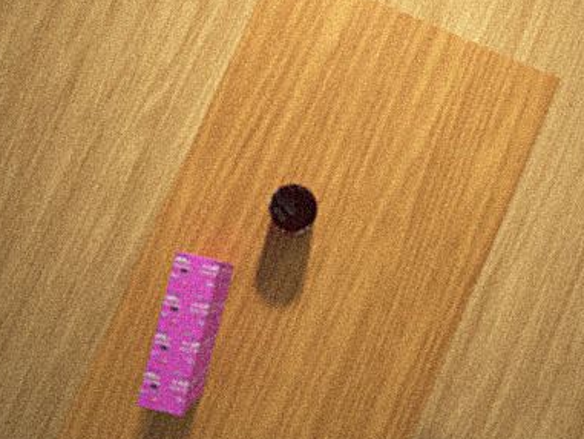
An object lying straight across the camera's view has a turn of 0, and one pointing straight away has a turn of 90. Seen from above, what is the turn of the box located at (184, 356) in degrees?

Approx. 76 degrees.

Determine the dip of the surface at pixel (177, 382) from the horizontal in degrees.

Approx. 0 degrees.

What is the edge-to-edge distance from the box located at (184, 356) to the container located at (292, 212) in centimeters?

Approx. 8.9 cm.

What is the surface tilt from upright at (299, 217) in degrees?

Approx. 90 degrees.

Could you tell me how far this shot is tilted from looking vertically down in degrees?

Approx. 9 degrees.

